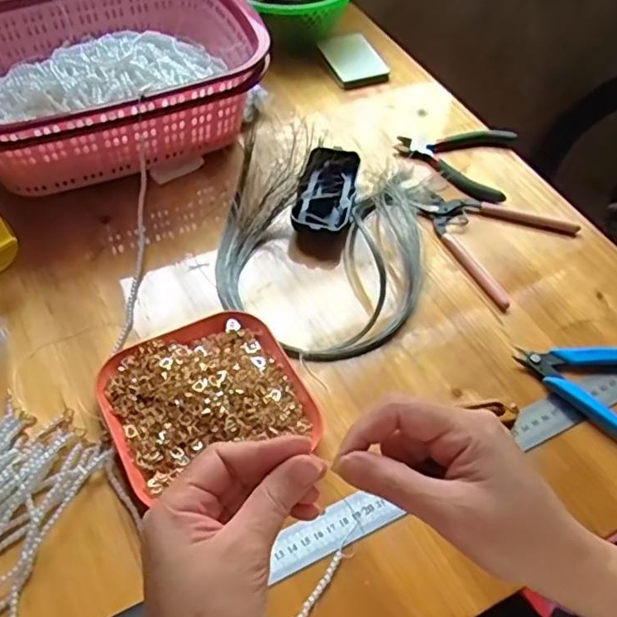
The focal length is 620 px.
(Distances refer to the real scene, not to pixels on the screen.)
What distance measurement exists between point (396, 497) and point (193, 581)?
0.332ft

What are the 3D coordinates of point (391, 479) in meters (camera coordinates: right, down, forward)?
(0.040, 0.082, 0.296)

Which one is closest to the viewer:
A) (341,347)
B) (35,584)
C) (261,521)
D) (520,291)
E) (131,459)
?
(261,521)

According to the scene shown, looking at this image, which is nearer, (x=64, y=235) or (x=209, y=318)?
(x=209, y=318)

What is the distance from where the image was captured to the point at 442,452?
30.8 cm

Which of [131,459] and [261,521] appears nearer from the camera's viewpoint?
[261,521]

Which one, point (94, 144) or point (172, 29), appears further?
point (172, 29)

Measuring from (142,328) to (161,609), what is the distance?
28.6 cm

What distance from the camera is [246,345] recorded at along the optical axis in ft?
1.62

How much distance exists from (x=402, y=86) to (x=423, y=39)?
1.956ft

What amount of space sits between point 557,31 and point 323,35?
645 millimetres

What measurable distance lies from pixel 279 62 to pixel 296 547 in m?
0.56

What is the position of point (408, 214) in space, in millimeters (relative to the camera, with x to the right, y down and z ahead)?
(93, -87, 594)

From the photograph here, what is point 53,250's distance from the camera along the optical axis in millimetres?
558

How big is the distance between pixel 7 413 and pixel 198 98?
1.040 ft

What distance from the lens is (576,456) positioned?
46.9cm

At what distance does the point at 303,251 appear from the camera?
0.58m

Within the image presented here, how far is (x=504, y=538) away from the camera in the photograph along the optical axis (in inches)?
11.14

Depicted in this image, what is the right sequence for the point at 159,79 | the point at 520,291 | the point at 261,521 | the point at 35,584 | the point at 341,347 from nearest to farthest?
the point at 261,521
the point at 35,584
the point at 341,347
the point at 520,291
the point at 159,79

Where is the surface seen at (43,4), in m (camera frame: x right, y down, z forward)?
(-0.273, -0.312, 0.641)

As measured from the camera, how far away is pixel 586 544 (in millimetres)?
293

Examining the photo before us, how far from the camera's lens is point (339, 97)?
2.360 ft

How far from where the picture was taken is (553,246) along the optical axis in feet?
1.97
